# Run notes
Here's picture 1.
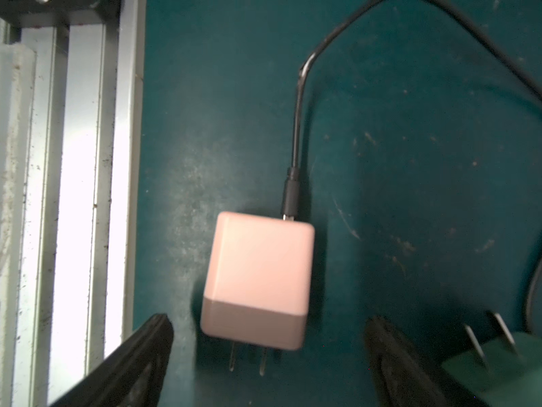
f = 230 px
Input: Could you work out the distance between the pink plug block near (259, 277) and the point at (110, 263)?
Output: 8.2 cm
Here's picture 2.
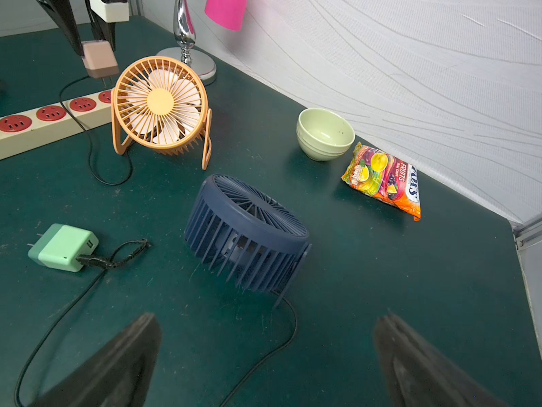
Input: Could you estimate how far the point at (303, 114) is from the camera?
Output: 47.5 cm
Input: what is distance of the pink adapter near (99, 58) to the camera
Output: 32.9 cm
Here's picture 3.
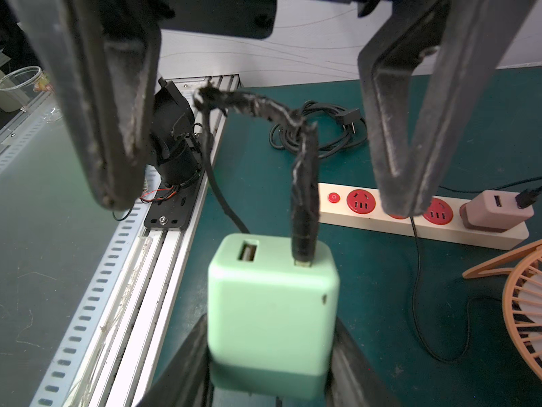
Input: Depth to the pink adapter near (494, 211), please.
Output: 25.4 cm
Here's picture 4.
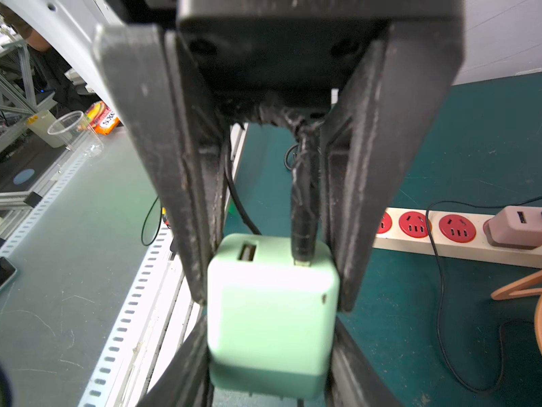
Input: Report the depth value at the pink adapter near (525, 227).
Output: 24.3 cm
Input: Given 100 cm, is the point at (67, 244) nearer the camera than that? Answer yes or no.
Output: yes
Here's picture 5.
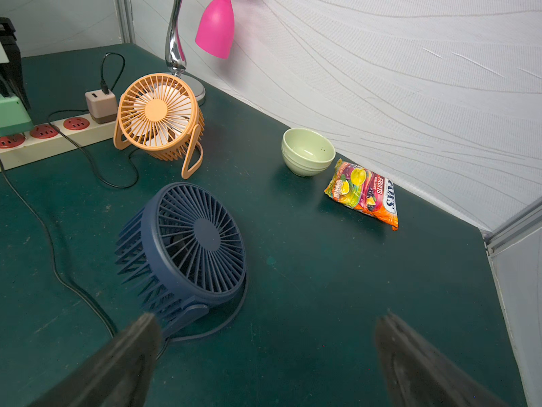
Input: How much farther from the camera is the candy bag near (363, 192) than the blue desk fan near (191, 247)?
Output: 24.9 cm
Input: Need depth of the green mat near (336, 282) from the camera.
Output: 36.7 cm
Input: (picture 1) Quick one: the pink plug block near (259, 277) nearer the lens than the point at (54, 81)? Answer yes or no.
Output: yes
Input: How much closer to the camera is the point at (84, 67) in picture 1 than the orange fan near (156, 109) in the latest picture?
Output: 25.2 cm
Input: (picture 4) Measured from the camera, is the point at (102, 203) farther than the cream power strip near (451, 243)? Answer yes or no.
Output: yes
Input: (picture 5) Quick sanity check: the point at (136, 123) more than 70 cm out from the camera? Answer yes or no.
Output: no
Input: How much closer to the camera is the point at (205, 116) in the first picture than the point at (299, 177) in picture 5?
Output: 39.9 cm
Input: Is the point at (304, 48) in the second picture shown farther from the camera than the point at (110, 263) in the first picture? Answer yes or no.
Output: yes
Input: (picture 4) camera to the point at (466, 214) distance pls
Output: 30.8 cm
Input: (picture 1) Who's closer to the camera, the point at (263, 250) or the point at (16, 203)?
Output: the point at (263, 250)
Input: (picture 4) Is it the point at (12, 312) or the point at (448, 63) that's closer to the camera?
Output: the point at (448, 63)
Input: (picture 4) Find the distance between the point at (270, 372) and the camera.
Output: 7.8 cm
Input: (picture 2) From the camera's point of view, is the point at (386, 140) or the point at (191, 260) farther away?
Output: the point at (386, 140)
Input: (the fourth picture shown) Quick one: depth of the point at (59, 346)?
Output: 32.1 cm
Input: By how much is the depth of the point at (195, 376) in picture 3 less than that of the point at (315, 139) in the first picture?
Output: 4.6 cm
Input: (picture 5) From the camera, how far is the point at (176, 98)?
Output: 38.1 cm
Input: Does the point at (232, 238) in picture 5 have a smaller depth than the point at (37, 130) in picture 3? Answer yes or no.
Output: yes
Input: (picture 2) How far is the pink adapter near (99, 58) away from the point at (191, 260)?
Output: 31.6 cm
